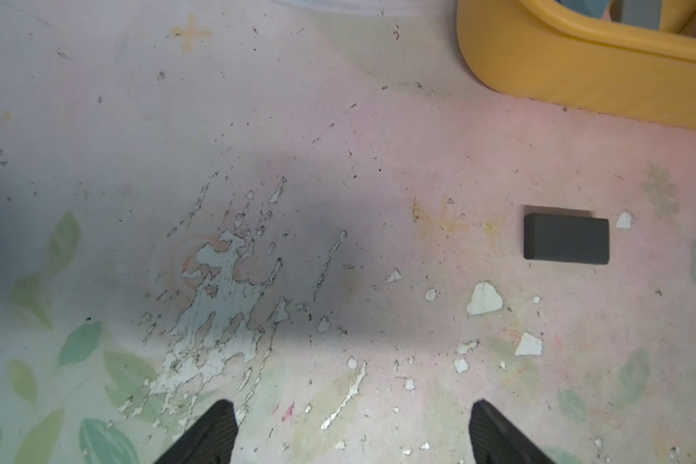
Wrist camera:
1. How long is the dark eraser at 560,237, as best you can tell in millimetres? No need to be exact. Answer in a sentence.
It measures roughly 47 mm.
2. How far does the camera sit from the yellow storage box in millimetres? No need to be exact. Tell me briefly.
Depth: 133 mm.
